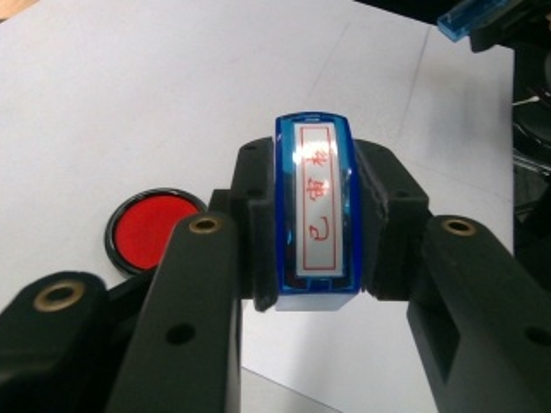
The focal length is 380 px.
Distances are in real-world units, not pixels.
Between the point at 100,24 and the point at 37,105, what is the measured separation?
0.408ft

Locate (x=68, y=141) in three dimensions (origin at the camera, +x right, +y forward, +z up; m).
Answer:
(-0.158, 0.289, 0.049)

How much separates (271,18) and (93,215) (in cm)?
29.9

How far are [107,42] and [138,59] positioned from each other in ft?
0.129

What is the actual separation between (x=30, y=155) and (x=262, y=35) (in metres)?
0.254

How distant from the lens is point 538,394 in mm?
42

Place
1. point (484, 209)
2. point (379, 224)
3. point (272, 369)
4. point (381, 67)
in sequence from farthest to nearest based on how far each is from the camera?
1. point (381, 67)
2. point (484, 209)
3. point (272, 369)
4. point (379, 224)

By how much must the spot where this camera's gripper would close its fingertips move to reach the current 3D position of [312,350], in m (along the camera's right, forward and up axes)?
(0.014, 0.114, -0.090)

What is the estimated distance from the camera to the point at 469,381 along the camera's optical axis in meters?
0.056

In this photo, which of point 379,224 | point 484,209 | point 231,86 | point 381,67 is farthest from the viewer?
point 381,67

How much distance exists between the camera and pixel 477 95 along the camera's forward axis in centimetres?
38.7

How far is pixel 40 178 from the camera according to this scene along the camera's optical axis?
26.8cm

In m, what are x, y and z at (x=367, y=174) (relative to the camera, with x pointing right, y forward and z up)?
(0.022, 0.088, 0.008)

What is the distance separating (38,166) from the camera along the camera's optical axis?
0.897 ft

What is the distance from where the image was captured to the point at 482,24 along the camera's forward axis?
0.878 feet

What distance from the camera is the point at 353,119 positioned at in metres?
0.342

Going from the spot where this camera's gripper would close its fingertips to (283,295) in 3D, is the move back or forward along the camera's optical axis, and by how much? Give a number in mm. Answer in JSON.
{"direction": "back", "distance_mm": 19}

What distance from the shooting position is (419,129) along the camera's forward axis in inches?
13.59

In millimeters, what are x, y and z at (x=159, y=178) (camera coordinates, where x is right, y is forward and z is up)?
(-86, 279, 21)

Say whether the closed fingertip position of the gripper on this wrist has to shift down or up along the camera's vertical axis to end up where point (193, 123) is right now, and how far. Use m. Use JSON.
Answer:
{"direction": "up", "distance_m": 0.066}

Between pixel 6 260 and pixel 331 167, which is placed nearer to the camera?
pixel 331 167

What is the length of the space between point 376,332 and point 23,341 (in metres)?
0.215

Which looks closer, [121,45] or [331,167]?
[331,167]

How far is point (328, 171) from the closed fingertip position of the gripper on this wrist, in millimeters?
25

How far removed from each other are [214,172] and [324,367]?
159mm

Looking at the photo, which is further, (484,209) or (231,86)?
(231,86)

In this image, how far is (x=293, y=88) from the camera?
1.172 feet
